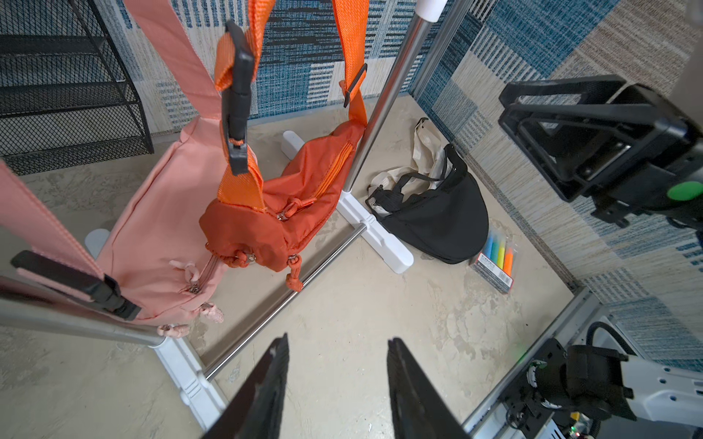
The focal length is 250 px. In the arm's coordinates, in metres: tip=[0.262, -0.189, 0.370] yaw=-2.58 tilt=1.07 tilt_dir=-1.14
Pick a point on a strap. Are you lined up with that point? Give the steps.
Strap: pixel (155, 15)
Where the gripper would land if lowered vertically: (288, 377)
Gap right in the image ≈ -0.132 m
Gap up in the image ≈ 0.190 m
Image right, in the arm's axes = (cos(yaw), sin(yaw)) = (cos(-2.58), sin(-2.58)) = (-0.846, -0.533)
Image up, in the arm's axes = (-sin(yaw), cos(yaw)) = (0.533, -0.846)
Move = gap right × image right + gap up × image up = -0.132 × (-0.846, -0.533) + 0.190 × (0.533, -0.846) = (0.213, -0.090) m
New position = tip + move = (0.262, -0.189) + (0.213, -0.090) = (0.475, -0.279) m
Length of the move = √(0.213² + (-0.090)²) = 0.231 m
Lined up (within 0.02 m)? 0.231 ≥ 0.02, so no
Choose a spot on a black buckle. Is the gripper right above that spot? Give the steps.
Black buckle: pixel (357, 78)
Where the gripper would land if lowered vertically: (288, 377)
Gap right in the image ≈ 0.029 m
Gap up in the image ≈ 0.253 m
Image right, in the arm's axes = (cos(yaw), sin(yaw)) = (cos(-2.58), sin(-2.58)) = (-0.846, -0.533)
Image up, in the arm's axes = (-sin(yaw), cos(yaw)) = (0.533, -0.846)
Move = gap right × image right + gap up × image up = 0.029 × (-0.846, -0.533) + 0.253 × (0.533, -0.846) = (0.110, -0.229) m
New position = tip + move = (0.262, -0.189) + (0.110, -0.229) = (0.372, -0.418) m
Length of the move = √(0.110² + (-0.229)²) = 0.254 m
Lined up (within 0.02 m)? 0.254 ≥ 0.02, so no
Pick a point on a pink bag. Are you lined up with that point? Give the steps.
Pink bag: pixel (159, 262)
Where the gripper would land if lowered vertically: (288, 377)
Gap right in the image ≈ -0.172 m
Gap up in the image ≈ 0.107 m
Image right, in the arm's axes = (cos(yaw), sin(yaw)) = (cos(-2.58), sin(-2.58)) = (-0.846, -0.533)
Image up, in the arm's axes = (-sin(yaw), cos(yaw)) = (0.533, -0.846)
Move = gap right × image right + gap up × image up = -0.172 × (-0.846, -0.533) + 0.107 × (0.533, -0.846) = (0.203, 0.001) m
New position = tip + move = (0.262, -0.189) + (0.203, 0.001) = (0.465, -0.188) m
Length of the move = √(0.203² + 0.001²) = 0.203 m
Lined up (within 0.02 m)? 0.203 ≥ 0.02, so no
